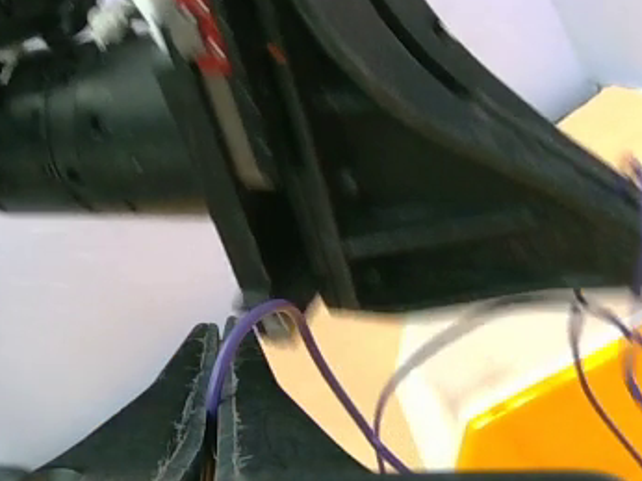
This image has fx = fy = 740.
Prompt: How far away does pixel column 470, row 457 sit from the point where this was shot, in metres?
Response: around 0.371 metres

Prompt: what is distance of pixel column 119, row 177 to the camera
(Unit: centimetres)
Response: around 20.2 centimetres

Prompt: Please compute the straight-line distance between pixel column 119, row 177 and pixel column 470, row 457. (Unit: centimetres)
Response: around 24.7 centimetres

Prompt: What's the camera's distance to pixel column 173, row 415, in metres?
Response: around 0.092 metres

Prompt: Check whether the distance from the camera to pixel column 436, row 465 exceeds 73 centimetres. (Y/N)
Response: N

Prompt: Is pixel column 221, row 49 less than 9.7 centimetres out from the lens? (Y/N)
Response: N

